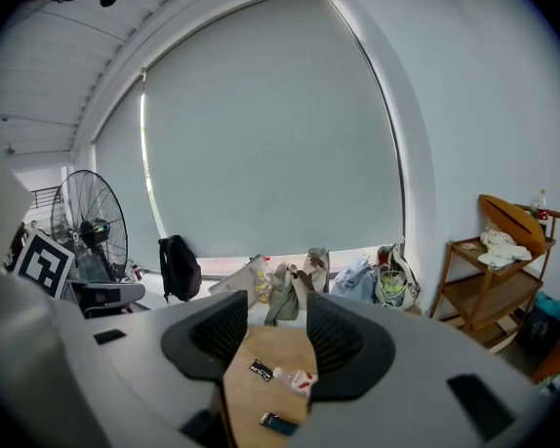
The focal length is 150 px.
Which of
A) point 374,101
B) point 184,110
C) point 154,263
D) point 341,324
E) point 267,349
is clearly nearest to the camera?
point 341,324

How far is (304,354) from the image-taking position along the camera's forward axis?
41.4 centimetres

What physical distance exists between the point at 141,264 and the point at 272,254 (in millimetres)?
1608

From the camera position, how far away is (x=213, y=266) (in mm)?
1107

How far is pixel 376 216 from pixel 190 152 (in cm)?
116.9

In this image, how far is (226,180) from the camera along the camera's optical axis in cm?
81.7

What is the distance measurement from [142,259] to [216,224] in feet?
3.955

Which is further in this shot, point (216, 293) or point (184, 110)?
point (184, 110)

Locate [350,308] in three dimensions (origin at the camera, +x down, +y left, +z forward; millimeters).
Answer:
(50, -41, 75)

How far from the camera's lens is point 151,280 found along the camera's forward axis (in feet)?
4.059

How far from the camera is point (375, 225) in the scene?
2.293 ft

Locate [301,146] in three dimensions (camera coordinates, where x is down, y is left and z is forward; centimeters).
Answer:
(-38.4, -11.1, 68.4)

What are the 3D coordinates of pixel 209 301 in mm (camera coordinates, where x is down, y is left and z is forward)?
(51, 46, 85)

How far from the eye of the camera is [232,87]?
2.167ft

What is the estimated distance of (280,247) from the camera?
85.1 cm

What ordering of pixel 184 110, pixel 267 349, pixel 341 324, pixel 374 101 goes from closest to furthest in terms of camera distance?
1. pixel 341 324
2. pixel 267 349
3. pixel 374 101
4. pixel 184 110

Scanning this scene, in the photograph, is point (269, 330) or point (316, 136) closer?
point (269, 330)

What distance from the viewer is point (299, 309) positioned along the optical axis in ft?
2.212

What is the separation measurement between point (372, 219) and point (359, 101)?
0.603 metres

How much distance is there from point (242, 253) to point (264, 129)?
2.439 feet

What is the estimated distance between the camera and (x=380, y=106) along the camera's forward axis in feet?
1.786

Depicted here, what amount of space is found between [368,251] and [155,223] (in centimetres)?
160.9

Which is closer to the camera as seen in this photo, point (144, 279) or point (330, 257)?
point (330, 257)
